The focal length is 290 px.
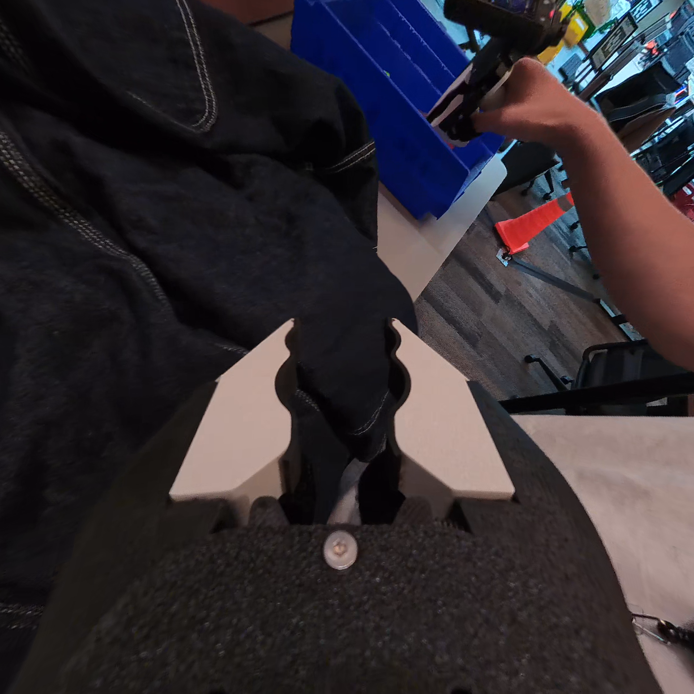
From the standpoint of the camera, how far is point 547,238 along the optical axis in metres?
2.809

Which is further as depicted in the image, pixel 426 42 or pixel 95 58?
pixel 426 42

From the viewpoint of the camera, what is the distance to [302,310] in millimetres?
223

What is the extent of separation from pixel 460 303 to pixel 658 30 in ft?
9.402

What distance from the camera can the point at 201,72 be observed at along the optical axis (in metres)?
0.247

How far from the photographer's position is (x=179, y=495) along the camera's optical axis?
62 millimetres

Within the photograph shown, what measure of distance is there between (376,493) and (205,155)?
0.319m

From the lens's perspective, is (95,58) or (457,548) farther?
(95,58)

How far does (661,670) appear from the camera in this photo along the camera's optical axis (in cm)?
14.9

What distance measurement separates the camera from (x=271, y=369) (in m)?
0.097

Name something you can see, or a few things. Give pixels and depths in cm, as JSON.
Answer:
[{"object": "orange cone", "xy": [533, 225], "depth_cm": 230.5}, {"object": "blue bin", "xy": [398, 124], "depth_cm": 35.1}, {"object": "dark denim garment", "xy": [157, 210], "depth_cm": 21.2}, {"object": "white table", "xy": [409, 240], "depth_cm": 41.3}]

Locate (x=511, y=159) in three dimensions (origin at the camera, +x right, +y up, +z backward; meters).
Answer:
(0.637, 0.725, -1.127)

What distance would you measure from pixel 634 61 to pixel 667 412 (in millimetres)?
4396

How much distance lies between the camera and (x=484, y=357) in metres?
1.948

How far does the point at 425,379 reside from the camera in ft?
0.308

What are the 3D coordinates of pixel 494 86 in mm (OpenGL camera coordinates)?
(176, 312, -349)

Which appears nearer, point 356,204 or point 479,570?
point 479,570

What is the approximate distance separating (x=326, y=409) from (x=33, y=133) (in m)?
0.272
